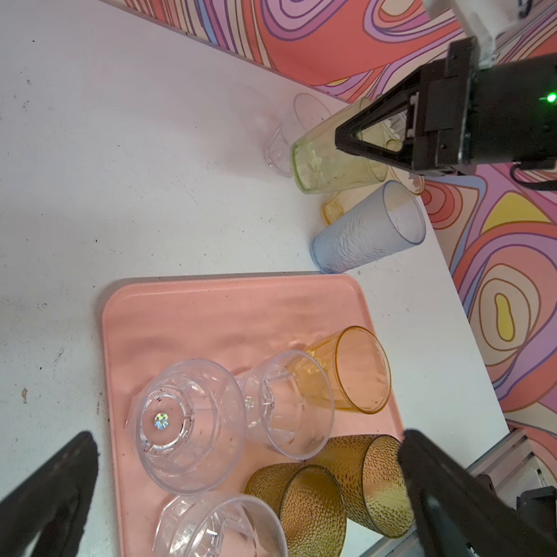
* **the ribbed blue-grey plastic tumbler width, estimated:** 7 centimetres
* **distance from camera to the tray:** 36 centimetres
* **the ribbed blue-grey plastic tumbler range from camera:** 37 centimetres
